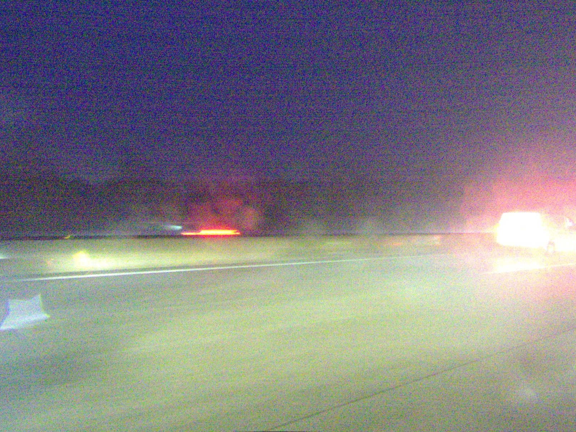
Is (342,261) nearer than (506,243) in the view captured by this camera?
Yes

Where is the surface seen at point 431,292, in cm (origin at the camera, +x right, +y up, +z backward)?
(297, -153, -740)

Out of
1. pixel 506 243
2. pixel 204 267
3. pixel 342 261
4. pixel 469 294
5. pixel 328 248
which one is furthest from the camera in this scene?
pixel 506 243

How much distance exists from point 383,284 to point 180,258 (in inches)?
230

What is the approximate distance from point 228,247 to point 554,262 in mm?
11739

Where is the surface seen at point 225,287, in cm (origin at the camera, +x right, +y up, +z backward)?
(-131, -144, -742)

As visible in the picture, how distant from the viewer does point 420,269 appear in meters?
10.7

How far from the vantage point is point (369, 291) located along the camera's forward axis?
289 inches

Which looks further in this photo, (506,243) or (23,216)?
(23,216)

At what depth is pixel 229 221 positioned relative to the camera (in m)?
17.5

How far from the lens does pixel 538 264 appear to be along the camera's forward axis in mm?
12571

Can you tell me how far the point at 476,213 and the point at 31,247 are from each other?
16.6 metres

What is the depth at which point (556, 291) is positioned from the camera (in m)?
7.93

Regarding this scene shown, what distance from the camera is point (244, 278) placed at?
8.69 m

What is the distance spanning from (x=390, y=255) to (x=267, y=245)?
529cm

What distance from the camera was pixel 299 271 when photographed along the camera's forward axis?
31.1 ft

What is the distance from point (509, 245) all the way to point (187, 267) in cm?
1319

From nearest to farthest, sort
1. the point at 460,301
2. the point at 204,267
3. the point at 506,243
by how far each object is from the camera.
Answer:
the point at 460,301 → the point at 204,267 → the point at 506,243

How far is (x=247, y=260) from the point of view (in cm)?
1143

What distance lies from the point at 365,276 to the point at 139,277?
5.60m

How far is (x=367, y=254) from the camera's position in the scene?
14232mm

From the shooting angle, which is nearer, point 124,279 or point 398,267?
point 124,279

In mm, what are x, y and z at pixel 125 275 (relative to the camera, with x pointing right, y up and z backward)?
(-4104, -1446, -8849)
